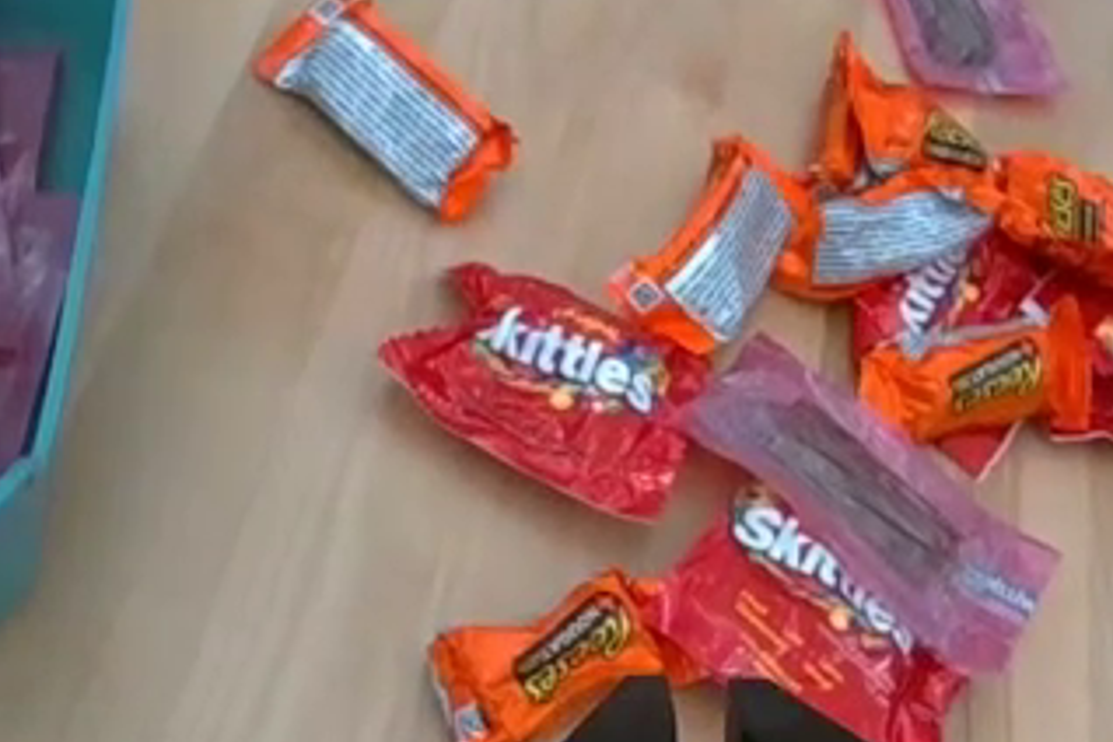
Keeping the pink wrapper at pixel x=939, y=558 where it is, which way must the orange candy wrapper at pixel x=519, y=677 be moved to reach it, right or left?
right
Please say whether the red packet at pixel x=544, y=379 appears left or right of the pink wrapper at pixel x=939, y=558 in the photo.
left
Toward the orange candy wrapper at pixel x=519, y=677, does the red packet need to move up or down in the image?
down
In the image, is the red packet up or down from the pink wrapper at pixel x=939, y=558?
up
